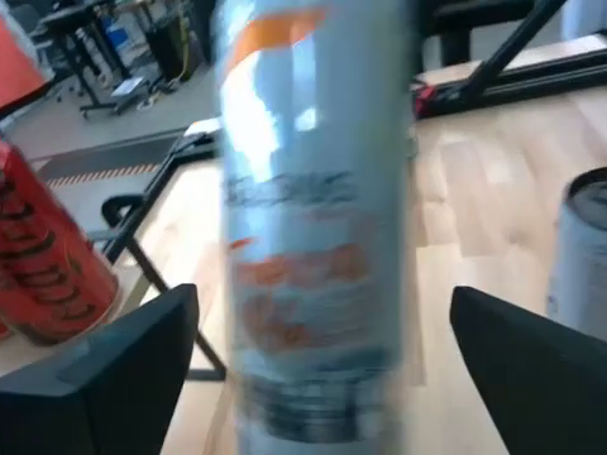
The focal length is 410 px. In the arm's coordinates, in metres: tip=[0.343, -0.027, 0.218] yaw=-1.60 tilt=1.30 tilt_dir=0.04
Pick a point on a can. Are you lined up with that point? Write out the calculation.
Can: at (310, 228)
Going straight down, the gripper lands at: (326, 302)
Gap right in the image ≈ 0.002 m
Gap up in the image ≈ 0.003 m
Image right, in the arm's axes = (cos(yaw), sin(yaw)) = (cos(-1.60), sin(-1.60)) = (-0.029, -1.000)
Image up, in the arm's axes = (-sin(yaw), cos(yaw)) = (1.000, -0.029)
Move = gap right · image right + gap up · image up = 0.002 · (-0.029, -1.000) + 0.003 · (1.000, -0.029) = (0.003, -0.002) m
Target = tip + move = (0.343, -0.027) + (0.003, -0.002) = (0.346, -0.029) m
Length of the move = √(0.003² + (-0.002)²) = 0.004 m
Lined up (within 0.02 m)? 0.004 < 0.02, so yes
